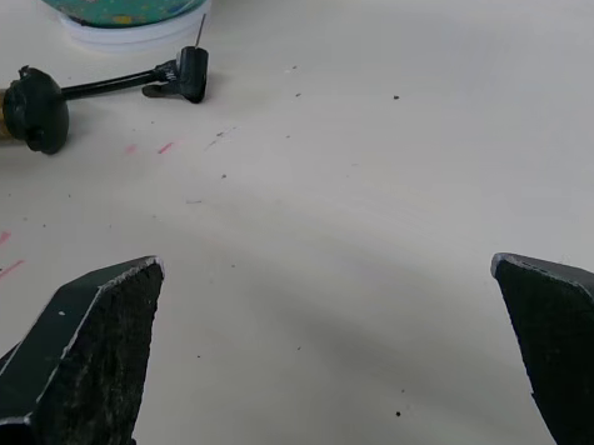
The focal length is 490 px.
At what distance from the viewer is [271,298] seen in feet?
0.621

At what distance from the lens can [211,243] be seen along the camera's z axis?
0.213 m

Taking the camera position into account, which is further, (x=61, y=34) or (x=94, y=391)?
(x=61, y=34)

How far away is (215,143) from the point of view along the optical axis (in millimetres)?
262

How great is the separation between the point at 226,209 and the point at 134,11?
0.187 metres

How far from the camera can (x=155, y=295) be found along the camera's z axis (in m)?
0.101

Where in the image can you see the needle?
[199,35]

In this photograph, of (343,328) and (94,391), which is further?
(343,328)

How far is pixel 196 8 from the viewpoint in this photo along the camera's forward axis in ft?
1.195

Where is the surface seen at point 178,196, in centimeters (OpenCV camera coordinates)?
(-5.7, -1.2, 23.4)

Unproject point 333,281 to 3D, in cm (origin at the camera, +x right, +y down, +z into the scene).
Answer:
(1.4, 2.3, 19.3)

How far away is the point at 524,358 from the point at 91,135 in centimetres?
24.9

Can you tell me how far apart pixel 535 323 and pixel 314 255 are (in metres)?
0.122

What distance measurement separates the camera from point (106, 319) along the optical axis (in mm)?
72

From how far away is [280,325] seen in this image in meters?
0.179

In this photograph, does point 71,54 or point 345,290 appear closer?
point 345,290

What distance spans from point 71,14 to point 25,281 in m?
0.222

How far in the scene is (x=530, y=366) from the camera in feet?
0.295
